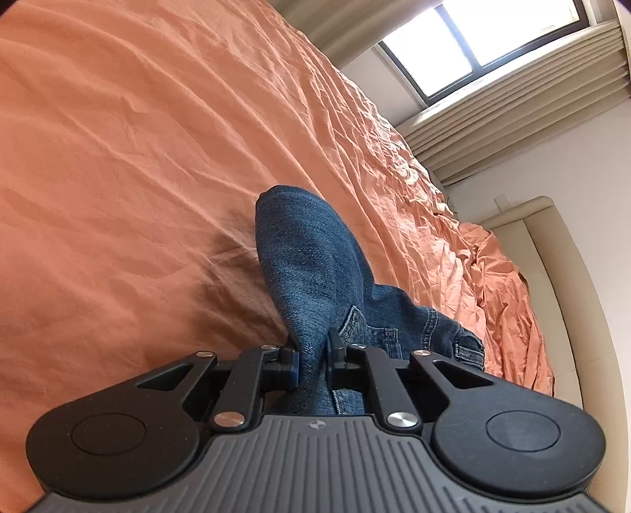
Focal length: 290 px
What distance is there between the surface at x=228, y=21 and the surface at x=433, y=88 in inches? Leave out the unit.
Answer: 63.1
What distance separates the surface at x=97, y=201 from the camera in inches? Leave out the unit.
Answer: 6.0
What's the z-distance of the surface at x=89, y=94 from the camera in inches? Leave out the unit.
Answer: 6.2
